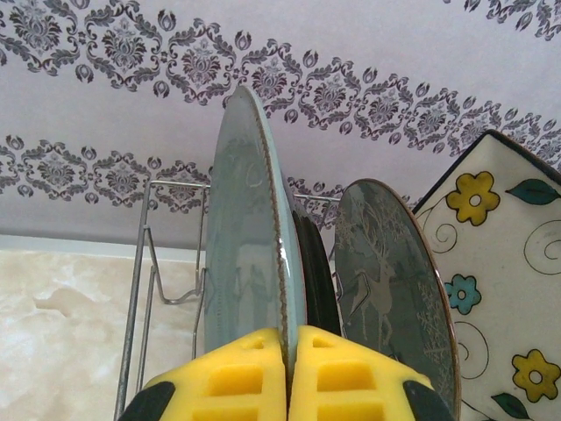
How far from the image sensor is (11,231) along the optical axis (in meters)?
0.36

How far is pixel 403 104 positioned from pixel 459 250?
0.496 ft

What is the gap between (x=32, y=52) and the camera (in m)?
0.26

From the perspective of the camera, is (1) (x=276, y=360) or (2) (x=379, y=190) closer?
(1) (x=276, y=360)

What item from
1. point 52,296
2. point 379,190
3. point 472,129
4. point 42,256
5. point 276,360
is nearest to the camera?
point 276,360

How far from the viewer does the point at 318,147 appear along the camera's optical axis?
362mm

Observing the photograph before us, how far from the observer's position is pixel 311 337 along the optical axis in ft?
0.27

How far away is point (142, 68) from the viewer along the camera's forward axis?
281mm

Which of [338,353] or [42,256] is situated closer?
[338,353]

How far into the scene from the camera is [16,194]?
0.34 meters

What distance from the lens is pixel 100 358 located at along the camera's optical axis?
289 millimetres

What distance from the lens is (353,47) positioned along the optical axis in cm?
29.7

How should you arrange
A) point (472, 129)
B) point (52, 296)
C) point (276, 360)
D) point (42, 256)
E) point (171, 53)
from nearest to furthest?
point (276, 360) < point (171, 53) < point (52, 296) < point (42, 256) < point (472, 129)

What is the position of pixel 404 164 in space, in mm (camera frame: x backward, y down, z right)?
(-396, -57, 142)

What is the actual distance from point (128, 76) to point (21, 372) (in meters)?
0.25

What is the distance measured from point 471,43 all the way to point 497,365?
27.8 cm

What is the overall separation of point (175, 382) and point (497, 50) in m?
0.39

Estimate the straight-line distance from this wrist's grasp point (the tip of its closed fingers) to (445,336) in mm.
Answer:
129

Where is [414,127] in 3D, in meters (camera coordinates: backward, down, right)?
(-0.364, -0.092, 0.141)

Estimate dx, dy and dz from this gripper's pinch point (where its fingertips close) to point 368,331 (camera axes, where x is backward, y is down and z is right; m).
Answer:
(-0.236, 0.077, 0.084)

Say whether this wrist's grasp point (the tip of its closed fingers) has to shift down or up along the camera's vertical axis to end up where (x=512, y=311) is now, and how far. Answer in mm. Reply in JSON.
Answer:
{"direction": "down", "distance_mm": 40}

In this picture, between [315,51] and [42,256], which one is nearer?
[315,51]

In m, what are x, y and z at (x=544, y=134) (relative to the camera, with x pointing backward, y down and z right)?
(-0.397, -0.093, 0.308)

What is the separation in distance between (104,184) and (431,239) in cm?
33.5

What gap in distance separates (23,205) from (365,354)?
1.297 ft

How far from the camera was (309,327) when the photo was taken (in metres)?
0.09

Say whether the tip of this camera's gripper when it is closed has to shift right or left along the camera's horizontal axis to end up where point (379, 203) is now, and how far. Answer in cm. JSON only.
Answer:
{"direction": "right", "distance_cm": 7.2}
